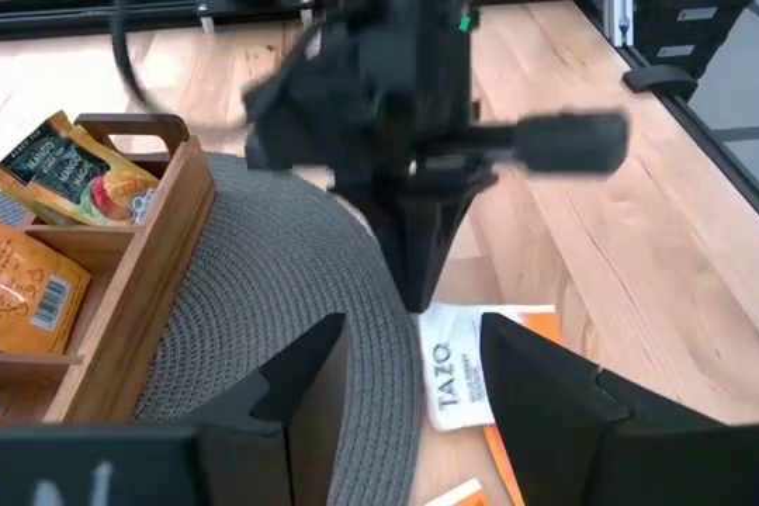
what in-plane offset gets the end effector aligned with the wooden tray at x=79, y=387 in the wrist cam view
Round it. Slide 0.14 m to the left and 0.06 m down.
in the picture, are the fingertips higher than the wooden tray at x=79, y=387 Yes.
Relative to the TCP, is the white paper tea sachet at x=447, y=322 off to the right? yes
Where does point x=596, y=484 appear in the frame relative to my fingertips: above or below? In the frame, point x=596, y=484 is below the fingertips.
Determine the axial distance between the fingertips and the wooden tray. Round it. 0.07 m or so.
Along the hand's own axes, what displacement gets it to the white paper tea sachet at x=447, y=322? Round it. Using the gripper's own axes, the move from the fingertips to the white paper tea sachet at x=447, y=322 is 0.03 m to the right, 0.07 m down and 0.14 m forward.
